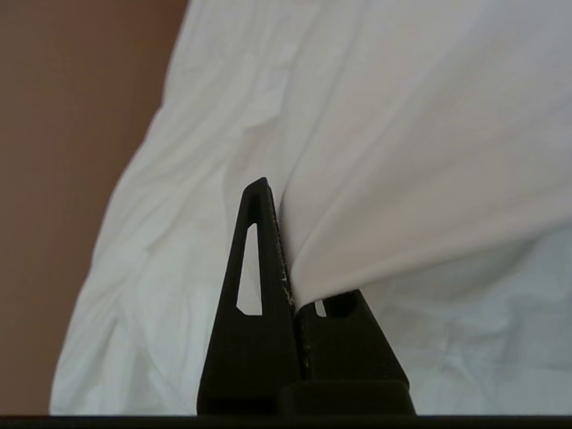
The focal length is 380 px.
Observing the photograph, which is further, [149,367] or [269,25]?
[269,25]

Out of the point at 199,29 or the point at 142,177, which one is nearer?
the point at 142,177

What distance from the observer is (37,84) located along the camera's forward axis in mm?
1475

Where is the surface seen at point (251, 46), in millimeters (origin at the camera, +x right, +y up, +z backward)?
(-67, 313, -714)

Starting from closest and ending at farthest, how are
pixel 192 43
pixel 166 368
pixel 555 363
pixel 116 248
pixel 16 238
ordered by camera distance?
pixel 555 363
pixel 166 368
pixel 116 248
pixel 192 43
pixel 16 238

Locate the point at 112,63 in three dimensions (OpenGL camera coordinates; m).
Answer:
(-0.832, 0.725, -1.767)

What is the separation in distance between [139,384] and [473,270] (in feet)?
1.345

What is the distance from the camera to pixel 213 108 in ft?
2.222

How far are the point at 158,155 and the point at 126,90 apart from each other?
132.4cm

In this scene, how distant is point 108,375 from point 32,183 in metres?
1.208

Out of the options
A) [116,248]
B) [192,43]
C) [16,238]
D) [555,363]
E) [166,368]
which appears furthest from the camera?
[16,238]

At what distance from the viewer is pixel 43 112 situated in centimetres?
147.3

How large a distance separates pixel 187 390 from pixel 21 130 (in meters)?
1.421

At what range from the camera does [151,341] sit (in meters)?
0.437

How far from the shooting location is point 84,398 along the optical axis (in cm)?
52.7

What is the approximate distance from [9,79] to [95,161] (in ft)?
1.439

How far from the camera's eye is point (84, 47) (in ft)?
5.469

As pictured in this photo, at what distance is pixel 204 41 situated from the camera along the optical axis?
0.862 metres

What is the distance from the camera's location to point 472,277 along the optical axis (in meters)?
0.365

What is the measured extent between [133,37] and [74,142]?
2.257 ft

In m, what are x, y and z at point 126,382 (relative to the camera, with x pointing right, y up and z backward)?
(-0.210, -0.221, -0.484)

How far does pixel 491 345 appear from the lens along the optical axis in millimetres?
338

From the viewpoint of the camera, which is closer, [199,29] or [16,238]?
[199,29]
